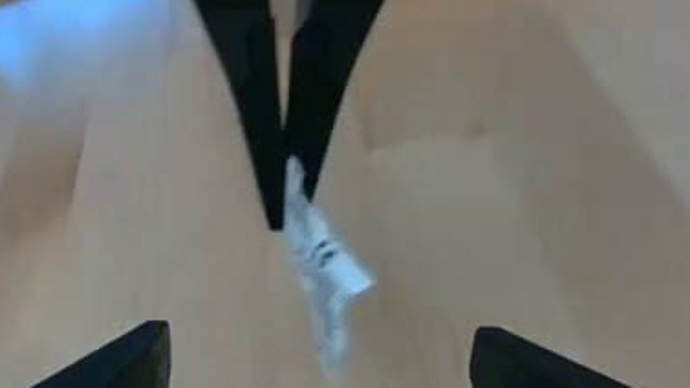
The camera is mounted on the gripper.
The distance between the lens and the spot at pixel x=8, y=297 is 23.9 centimeters.
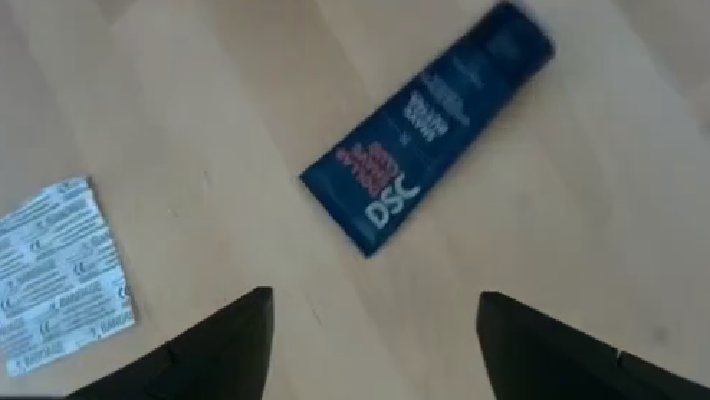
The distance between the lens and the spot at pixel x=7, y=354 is 23.7 centimeters.
